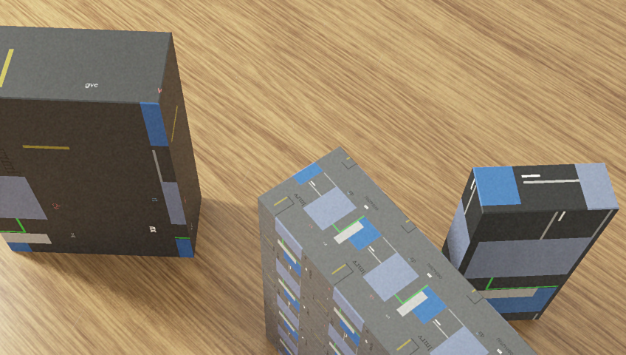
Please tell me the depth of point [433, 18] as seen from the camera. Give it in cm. 81.4 cm
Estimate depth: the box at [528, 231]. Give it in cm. 49.3 cm
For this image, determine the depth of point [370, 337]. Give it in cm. 39.4 cm
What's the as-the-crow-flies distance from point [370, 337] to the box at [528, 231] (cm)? 15.7 cm
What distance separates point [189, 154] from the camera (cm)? 60.1 cm
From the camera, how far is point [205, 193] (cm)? 68.5 cm
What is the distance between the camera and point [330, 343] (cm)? 46.3 cm
